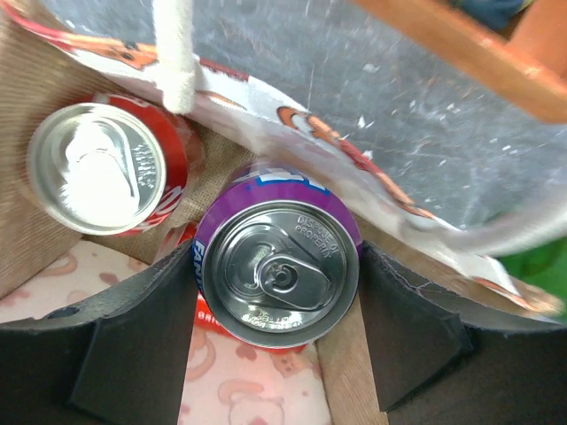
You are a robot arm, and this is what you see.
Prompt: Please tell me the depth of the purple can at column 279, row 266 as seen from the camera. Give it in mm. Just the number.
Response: 120

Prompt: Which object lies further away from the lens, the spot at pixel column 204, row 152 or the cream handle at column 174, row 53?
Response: spot at pixel column 204, row 152

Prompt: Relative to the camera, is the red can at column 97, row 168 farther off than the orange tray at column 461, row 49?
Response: no

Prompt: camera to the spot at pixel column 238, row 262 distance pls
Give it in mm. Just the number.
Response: 122

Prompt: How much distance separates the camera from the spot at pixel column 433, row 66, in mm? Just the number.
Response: 259

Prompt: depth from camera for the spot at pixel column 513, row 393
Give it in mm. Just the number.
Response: 54

